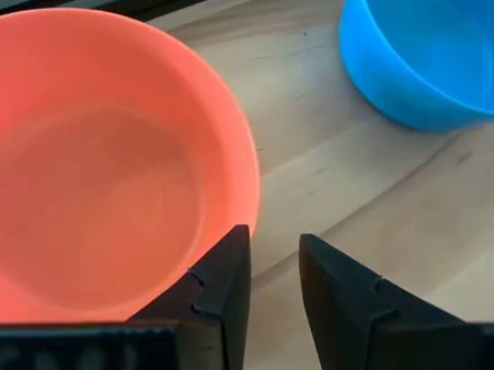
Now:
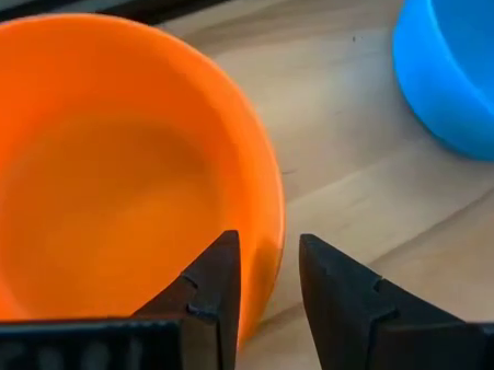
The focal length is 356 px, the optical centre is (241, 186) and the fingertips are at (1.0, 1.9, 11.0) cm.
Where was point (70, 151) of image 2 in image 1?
[60, 140]
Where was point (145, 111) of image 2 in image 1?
[128, 99]
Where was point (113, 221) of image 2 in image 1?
[101, 204]
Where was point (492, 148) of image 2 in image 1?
[430, 119]
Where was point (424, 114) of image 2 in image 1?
[370, 94]
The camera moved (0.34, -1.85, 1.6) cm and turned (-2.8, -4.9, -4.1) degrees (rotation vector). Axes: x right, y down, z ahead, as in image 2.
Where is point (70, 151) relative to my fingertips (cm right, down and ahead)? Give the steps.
Same point in image 1: (60, 140)
Lens distortion: small
Without the rotation = (60, 140) rotated by (2.8, 4.9, 4.1) degrees = (100, 113)
Shift in y = 113 - 151 = -38 px
Pixels from centre = 113 - 186 = -73 px
Depth = (focal length * move down - pixels from centre * move ahead) / shift = (356 * (-1.85) - (-73) * 1.6) / (-38) = (-658.6 - (-116.8)) / (-38) = -541.8 / (-38) = 14.3 cm
Right of the camera = (x - centre x) * depth / focal length = (70 - 241) * 14.3 / 356 = -6.9 cm
Down from the camera = (y - centre y) * depth / focal length = (151 - 186) * 14.3 / 356 = -1.4 cm
Offset = (right, down, depth) - fingertips = (-6.9, -1.4, 14.3) - (1.0, 1.9, 11.0) = (-7.9, -3.3, 3.3) cm
Between the fingers? no
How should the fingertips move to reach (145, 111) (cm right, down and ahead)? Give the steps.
Same point in image 1: (128, 99)
Lens distortion: small
Without the rotation = (128, 99) rotated by (2.8, 4.9, 4.1) degrees = (166, 76)
Shift in y = 76 - 111 = -35 px
Pixels from centre = 76 - 186 = -110 px
Depth = (focal length * move down - pixels from centre * move ahead) / shift = (356 * (-1.85) - (-110) * 1.6) / (-35) = (-658.6 - (-176)) / (-35) = -482.6 / (-35) = 13.8 cm
Right of the camera = (x - centre x) * depth / focal length = (145 - 241) * 13.8 / 356 = -3.7 cm
Down from the camera = (y - centre y) * depth / focal length = (111 - 186) * 13.8 / 356 = -2.9 cm
Offset = (right, down, depth) - fingertips = (-3.7, -2.9, 13.8) - (1.0, 1.9, 11.0) = (-4.7, -4.8, 2.8) cm
Between the fingers? no
